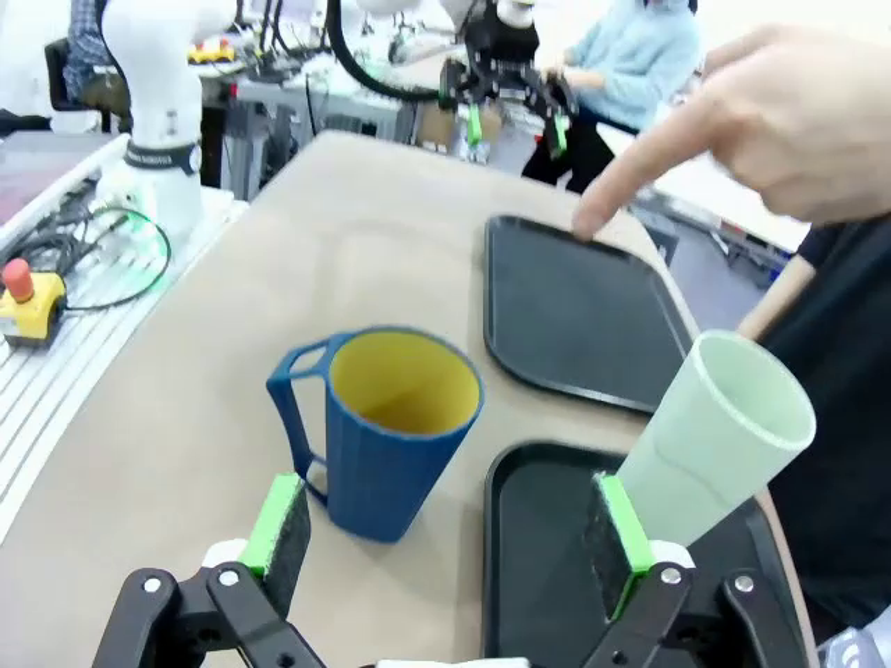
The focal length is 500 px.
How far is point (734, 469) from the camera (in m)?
0.22
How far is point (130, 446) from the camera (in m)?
0.29
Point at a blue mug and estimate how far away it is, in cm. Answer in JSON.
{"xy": [404, 393], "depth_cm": 29.2}
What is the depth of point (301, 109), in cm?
159.7
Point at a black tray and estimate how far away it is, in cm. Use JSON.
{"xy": [582, 319], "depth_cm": 54.8}
